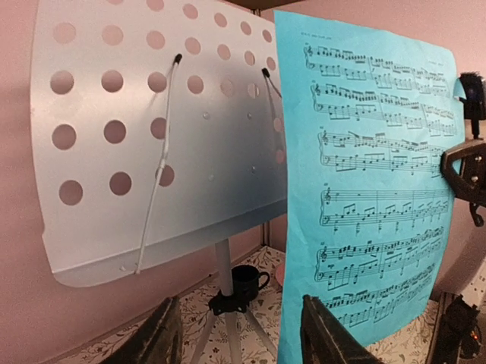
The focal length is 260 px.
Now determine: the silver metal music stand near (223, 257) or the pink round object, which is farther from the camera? The pink round object is farther.
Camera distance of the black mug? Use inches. I'd estimate 30.2 in.
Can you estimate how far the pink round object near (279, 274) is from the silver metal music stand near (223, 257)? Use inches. roughly 21.4 in
